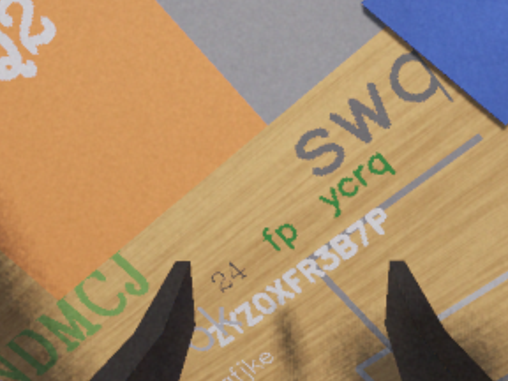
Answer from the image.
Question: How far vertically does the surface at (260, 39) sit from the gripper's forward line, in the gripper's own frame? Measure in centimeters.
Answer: 6.2 cm up

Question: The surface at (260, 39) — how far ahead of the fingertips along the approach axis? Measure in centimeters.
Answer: Around 9.0 cm

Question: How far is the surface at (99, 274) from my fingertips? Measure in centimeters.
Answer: Around 14.6 cm

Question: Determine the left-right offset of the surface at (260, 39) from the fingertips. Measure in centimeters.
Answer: 1.2 cm left

